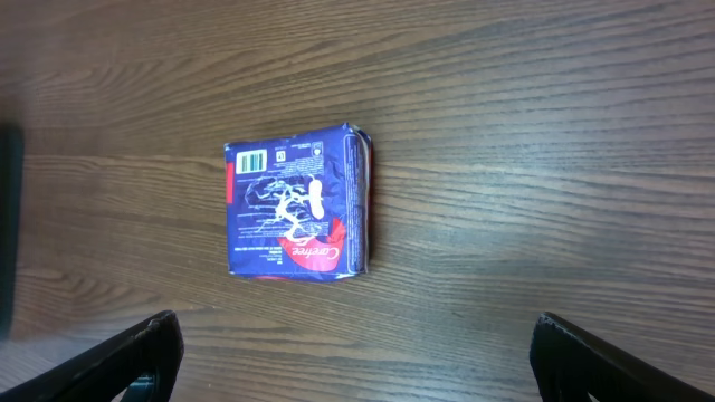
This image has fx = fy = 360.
[request] How far off is point (449, 89) from whoever took this picture? Report lengths in mm.
[reply] 311 mm
[request] Estimate depth: point (130, 114). Report lengths in mm.
[reply] 466 mm
[request] How far away does point (58, 310) sit from the point where this was shot? Report lengths in mm.
[reply] 495 mm
